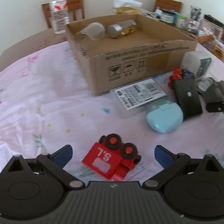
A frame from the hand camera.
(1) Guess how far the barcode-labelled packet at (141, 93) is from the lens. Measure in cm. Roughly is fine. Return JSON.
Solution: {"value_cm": 20}
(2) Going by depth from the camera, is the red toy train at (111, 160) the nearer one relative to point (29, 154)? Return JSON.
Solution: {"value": true}
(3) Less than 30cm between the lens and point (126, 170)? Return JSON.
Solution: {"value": true}
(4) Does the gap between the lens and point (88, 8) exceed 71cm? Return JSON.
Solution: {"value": true}
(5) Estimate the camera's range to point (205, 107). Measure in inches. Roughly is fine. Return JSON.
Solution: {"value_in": 8}
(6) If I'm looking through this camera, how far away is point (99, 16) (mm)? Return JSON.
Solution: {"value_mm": 304}
